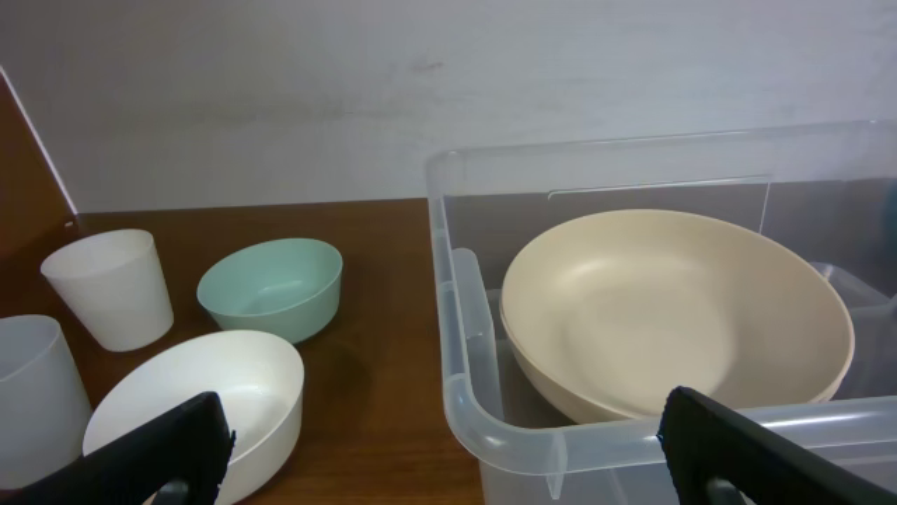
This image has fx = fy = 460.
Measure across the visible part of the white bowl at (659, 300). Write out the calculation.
Physical size ≈ 20.0 cm
Opposite edges: (505, 325), (838, 295)
Size in the image = √((838 - 505)² + (325 - 295)²) = 334 px
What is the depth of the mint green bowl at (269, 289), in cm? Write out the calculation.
Physical size ≈ 11.7 cm
Opposite edges: (206, 272), (338, 298)
Size in the image = √((338 - 206)² + (298 - 272)²) = 135 px
Depth = focal length · physical size / size in the image = 460 · 11.7 / 135 = 39.9 cm
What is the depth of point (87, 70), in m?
0.561
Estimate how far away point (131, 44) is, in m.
0.545
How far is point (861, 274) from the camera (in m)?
0.394
